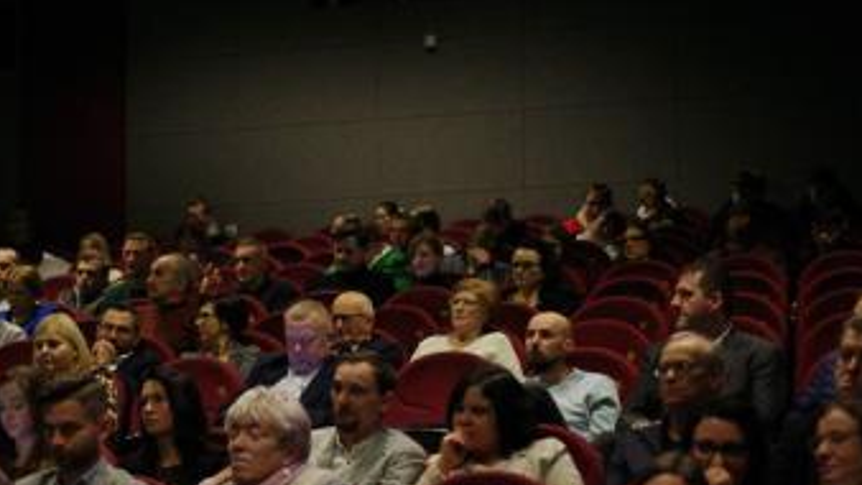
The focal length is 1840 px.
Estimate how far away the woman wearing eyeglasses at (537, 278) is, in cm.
759.8
